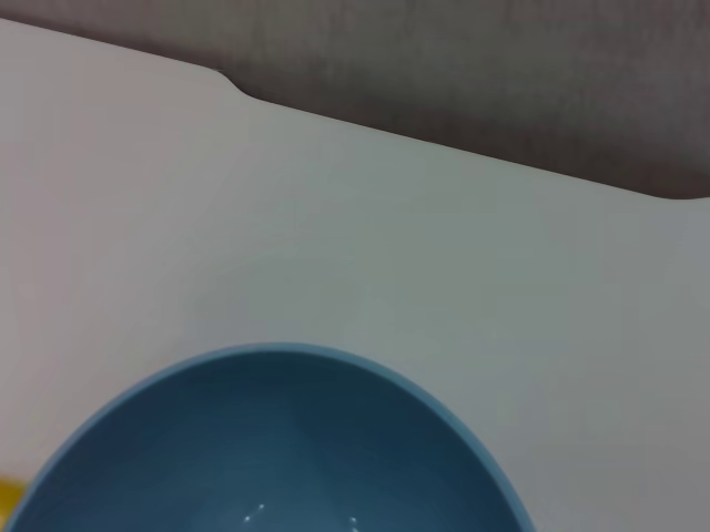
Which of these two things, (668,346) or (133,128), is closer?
(668,346)

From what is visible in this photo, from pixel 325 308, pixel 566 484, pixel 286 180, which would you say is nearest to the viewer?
pixel 566 484

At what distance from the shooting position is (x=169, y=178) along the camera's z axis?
462mm

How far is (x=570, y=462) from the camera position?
0.32 meters

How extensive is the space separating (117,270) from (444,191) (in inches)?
8.45

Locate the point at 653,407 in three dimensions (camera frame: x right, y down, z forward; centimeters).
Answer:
(14.5, 7.0, 33.8)

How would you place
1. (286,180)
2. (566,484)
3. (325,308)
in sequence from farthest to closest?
(286,180) > (325,308) > (566,484)

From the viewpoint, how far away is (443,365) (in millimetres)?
354

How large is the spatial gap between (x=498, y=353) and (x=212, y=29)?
14.18 inches

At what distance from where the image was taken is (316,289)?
391mm

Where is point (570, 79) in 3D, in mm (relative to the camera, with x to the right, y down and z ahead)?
(141, -127, 457)

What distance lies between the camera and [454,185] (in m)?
0.46

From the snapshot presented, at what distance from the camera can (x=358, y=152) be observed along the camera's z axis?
48.4cm

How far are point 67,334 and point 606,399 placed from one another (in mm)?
285

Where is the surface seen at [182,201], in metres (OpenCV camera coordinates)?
(-0.119, -0.044, 0.445)

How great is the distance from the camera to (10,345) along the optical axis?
36.0 cm

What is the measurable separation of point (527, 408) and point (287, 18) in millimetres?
342

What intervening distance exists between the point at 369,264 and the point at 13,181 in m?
0.25

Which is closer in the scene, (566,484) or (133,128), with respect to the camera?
(566,484)

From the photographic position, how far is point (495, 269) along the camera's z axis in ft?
1.32

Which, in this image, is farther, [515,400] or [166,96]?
[166,96]

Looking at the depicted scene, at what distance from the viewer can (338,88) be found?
0.54 meters

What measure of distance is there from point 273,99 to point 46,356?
0.30 metres
